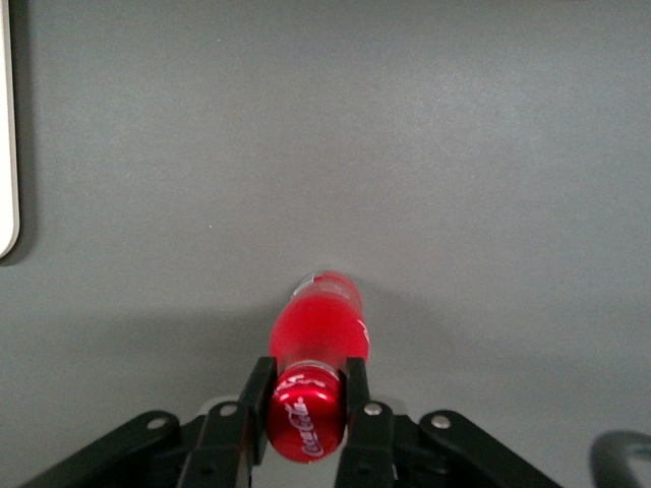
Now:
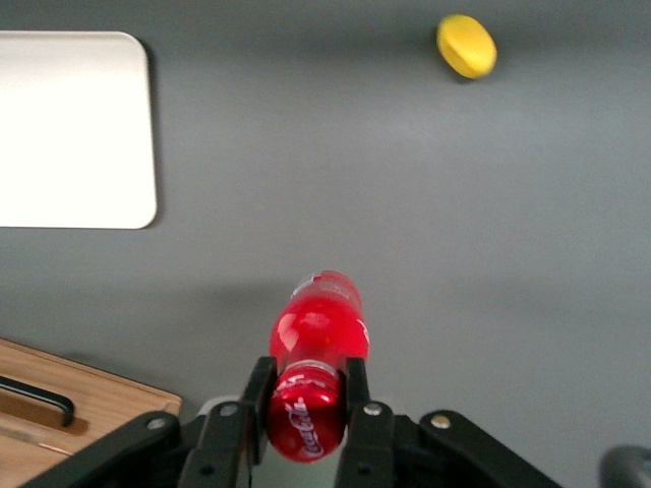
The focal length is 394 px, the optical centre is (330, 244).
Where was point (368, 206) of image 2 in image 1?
[400, 215]
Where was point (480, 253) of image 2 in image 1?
[611, 301]
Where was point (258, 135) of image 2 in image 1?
[199, 88]
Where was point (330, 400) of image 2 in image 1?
moved
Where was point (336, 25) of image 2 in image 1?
out of view
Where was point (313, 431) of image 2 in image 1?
moved
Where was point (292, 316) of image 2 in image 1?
moved
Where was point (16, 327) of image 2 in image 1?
out of view
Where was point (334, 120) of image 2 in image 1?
[335, 58]
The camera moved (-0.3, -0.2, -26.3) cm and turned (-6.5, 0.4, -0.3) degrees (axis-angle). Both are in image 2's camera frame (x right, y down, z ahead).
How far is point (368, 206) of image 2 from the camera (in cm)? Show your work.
In image 1: (400, 215)
Lens distortion: small
Corrected for the turn = (400, 215) rotated by (6.5, -0.4, 0.3) degrees = (398, 170)
Shift in y = 170 − 206 = -36 px
Pixels from centre = 170 − 244 = -74 px
Depth = (focal length × move down − pixels from centre × move ahead) ÷ shift = (394 × (-0.2) − (-74) × (-26.3)) ÷ (-36) = (-78.8 − 1946.2) ÷ (-36) = -2025 ÷ (-36) = 56.2 cm
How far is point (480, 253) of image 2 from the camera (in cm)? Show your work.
In image 1: (611, 301)
Lens distortion: small
Corrected for the turn = (611, 301) rotated by (6.5, -0.4, 0.3) degrees = (604, 257)
Shift in x = 604 − 480 = 124 px
Pixels from centre = 604 − 330 = 274 px
Depth = (focal length × move right − pixels from centre × move ahead) ÷ shift = (394 × (-0.3) − 274 × (-26.3)) ÷ 124 = (-118.2 − (-7206.2)) ÷ 124 = 7088 ÷ 124 = 57.2 cm
